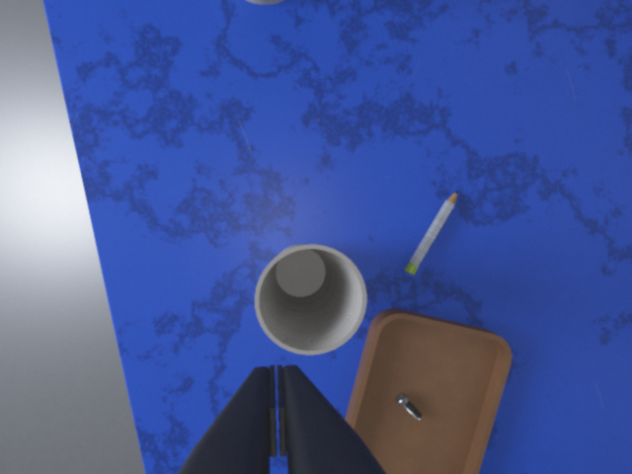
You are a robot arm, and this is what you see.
The depth at the point at 167,432 is 372 millimetres.
From the lens, the bolt seen at 408,405 is about 383 millimetres away.
From where the picture was taken, the cup seen at 310,299 is about 360 millimetres away.
The estimated depth of the point at 559,128 from the camera is 389 millimetres.
From where the picture was taken, the pencil seen at 431,234 is about 374 millimetres away.
